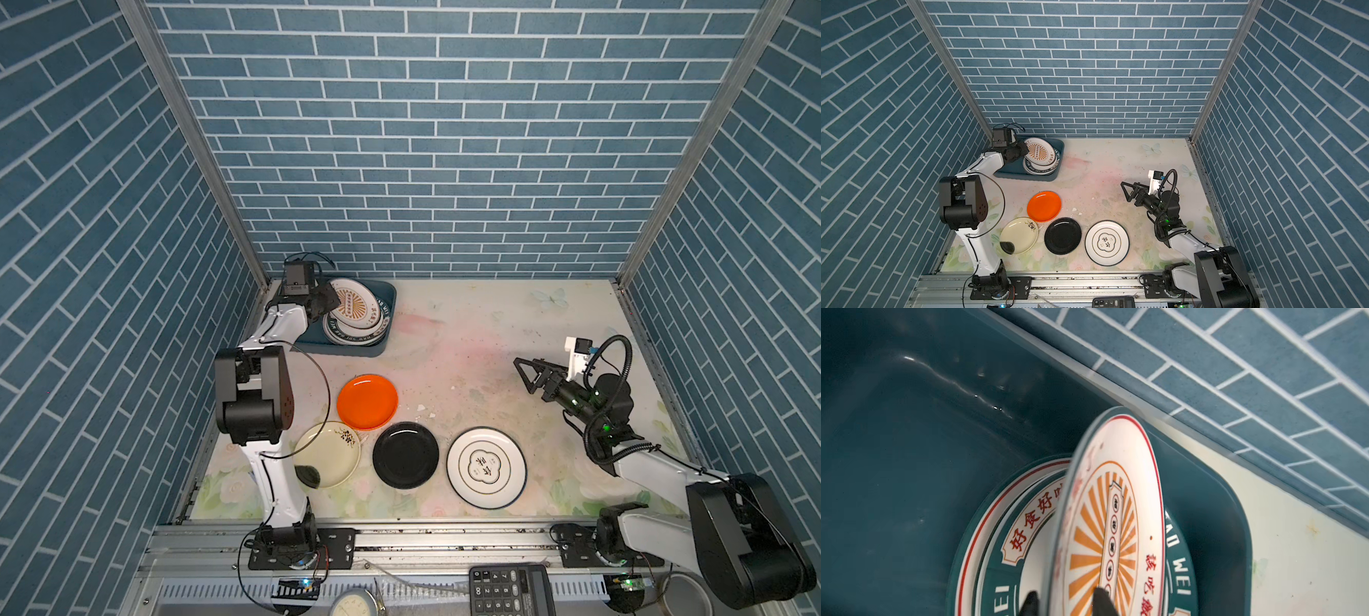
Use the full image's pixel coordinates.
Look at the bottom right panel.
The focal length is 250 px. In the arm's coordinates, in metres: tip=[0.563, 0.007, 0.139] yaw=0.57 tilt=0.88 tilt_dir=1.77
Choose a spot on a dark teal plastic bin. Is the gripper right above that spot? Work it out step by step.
Dark teal plastic bin: pixel (848, 440)
Where the gripper would land: (1058, 599)
Gap right in the picture ≈ -0.114 m
Gap up in the picture ≈ 0.085 m
Picture right, in the arm's axes = (cos(yaw), sin(yaw)) = (cos(0.57), sin(0.57)) = (0.842, 0.540)
Picture up, in the arm's axes = (-sin(yaw), cos(yaw)) = (-0.540, 0.842)
Move = gap right × picture right + gap up × picture up = -0.114 × (0.842, 0.540) + 0.085 × (-0.540, 0.842) = (-0.142, 0.010) m
Goal = tip + move = (0.563, 0.007) + (-0.142, 0.010) = (0.421, 0.017) m
Length of the move = √((-0.142)² + 0.010²) = 0.142 m
Lined up (within 0.02 m)? 0.142 ≥ 0.02, so no
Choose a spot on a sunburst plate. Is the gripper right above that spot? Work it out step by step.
Sunburst plate: pixel (1108, 519)
Where the gripper would land: (1058, 599)
Gap right in the picture ≈ 0.040 m
Gap up in the picture ≈ 0.031 m
Picture right, in the arm's axes = (cos(yaw), sin(yaw)) = (cos(0.57), sin(0.57)) = (0.842, 0.540)
Picture up, in the arm's axes = (-sin(yaw), cos(yaw)) = (-0.540, 0.842)
Move = gap right × picture right + gap up × picture up = 0.040 × (0.842, 0.540) + 0.031 × (-0.540, 0.842) = (0.017, 0.048) m
Goal = tip + move = (0.563, 0.007) + (0.017, 0.048) = (0.580, 0.055) m
Length of the move = √(0.017² + 0.048²) = 0.051 m
Lined up (within 0.02 m)? 0.051 ≥ 0.02, so no
